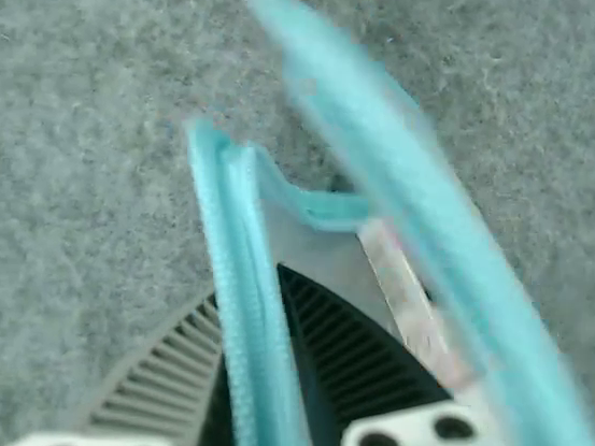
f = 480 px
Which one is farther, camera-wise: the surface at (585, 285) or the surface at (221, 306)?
surface at (585, 285)
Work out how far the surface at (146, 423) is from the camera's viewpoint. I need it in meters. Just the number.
0.081
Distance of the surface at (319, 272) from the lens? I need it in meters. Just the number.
0.164
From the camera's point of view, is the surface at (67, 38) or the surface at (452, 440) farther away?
surface at (67, 38)
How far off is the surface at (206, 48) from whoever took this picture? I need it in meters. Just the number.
0.161
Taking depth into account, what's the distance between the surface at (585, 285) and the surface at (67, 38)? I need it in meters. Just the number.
0.207
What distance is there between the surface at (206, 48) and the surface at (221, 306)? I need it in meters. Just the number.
0.094
